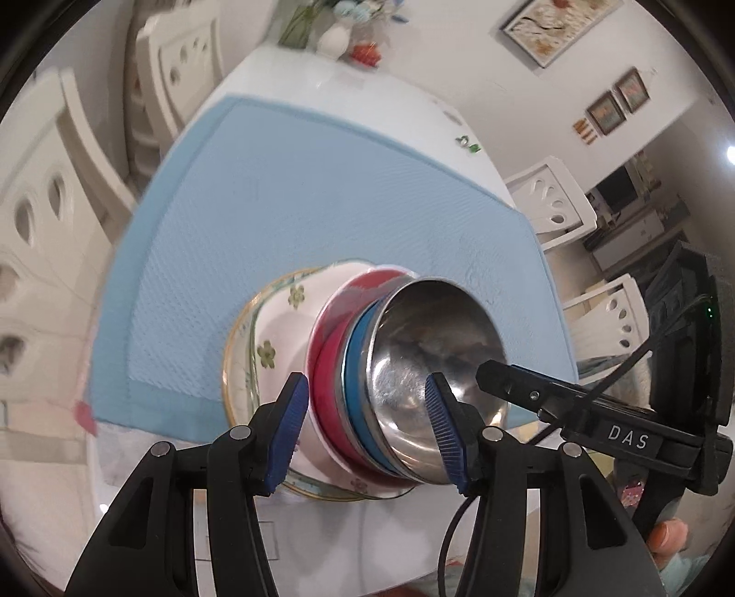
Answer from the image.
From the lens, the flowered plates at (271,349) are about 18.3 cm away.
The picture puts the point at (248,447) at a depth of 6.6 cm.
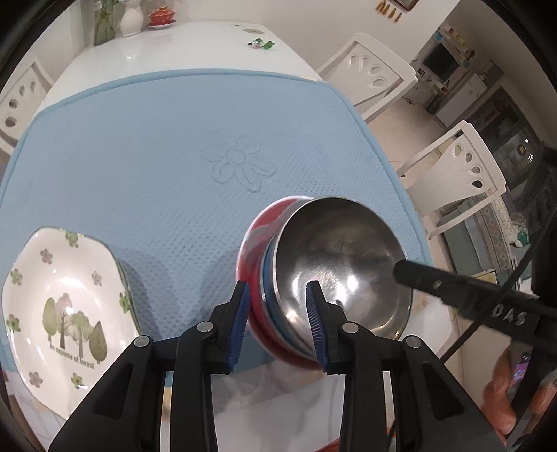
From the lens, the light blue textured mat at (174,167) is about 22.5 cm away.
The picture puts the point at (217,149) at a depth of 25.3 cm.
